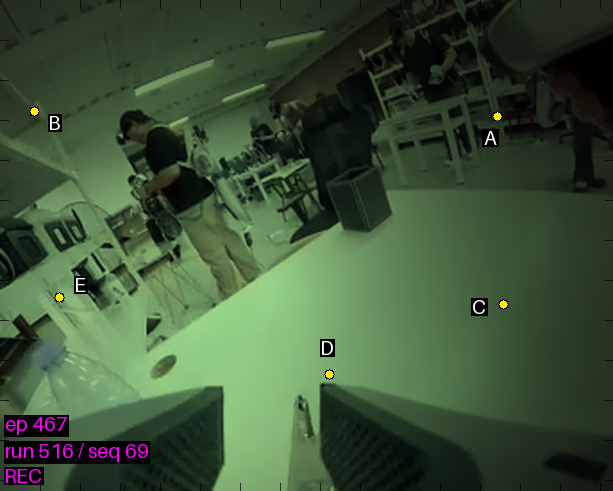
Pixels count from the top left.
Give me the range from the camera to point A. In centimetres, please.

339.7 cm.

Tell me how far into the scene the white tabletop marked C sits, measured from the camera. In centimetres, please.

28.6 cm.

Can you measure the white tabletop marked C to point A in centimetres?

447.1 cm.

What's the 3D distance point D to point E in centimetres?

182.9 cm.

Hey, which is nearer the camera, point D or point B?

Point D.

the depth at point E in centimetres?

125.2 cm.

